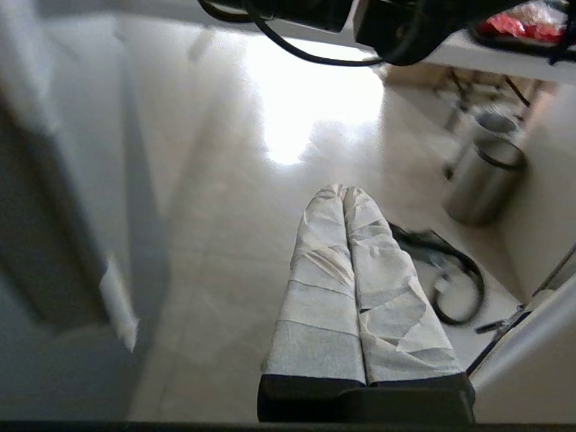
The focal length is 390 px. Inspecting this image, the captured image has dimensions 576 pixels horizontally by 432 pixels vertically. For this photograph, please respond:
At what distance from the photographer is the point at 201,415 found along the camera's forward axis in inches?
38.18

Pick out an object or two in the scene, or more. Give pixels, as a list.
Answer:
- cable (479, 283)
- metal bin (485, 180)

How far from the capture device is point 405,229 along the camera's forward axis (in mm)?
1533

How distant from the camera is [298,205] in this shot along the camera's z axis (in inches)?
60.07

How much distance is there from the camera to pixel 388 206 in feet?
5.25

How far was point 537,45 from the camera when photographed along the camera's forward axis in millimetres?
665

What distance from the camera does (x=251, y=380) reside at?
1045 millimetres
